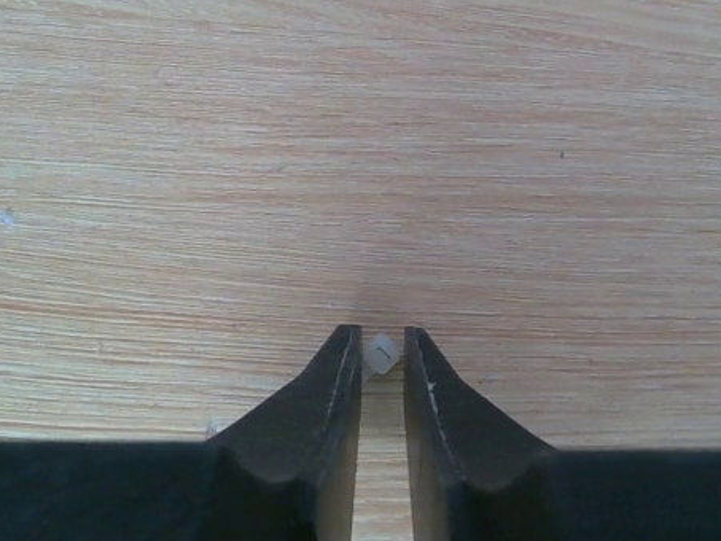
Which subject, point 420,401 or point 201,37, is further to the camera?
point 201,37

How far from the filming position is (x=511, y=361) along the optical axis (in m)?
0.153

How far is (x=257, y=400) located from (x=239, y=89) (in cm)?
7.6

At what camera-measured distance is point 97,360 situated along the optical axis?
15.5cm

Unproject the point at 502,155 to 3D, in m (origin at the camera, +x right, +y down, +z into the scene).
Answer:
(0.035, -0.028, 0.152)

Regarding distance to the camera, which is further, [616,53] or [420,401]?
[616,53]

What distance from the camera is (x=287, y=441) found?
0.081 m

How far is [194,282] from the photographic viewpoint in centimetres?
15.4

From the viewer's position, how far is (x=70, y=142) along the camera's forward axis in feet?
0.506

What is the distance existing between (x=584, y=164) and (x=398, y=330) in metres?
0.062

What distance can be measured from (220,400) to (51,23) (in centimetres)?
10.0

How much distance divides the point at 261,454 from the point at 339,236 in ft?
0.274

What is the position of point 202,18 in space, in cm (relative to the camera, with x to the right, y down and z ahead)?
(-3.8, -6.1, 15.3)

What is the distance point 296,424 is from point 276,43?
10.1cm

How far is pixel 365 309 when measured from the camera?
0.153 m

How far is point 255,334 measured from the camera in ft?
0.505

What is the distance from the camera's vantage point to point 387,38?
0.499ft

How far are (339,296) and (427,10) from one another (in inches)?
2.89

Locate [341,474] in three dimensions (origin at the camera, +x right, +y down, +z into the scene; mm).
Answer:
(-3, 29, 90)

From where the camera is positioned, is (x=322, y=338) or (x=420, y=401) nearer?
(x=420, y=401)

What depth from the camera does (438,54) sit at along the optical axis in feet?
0.498
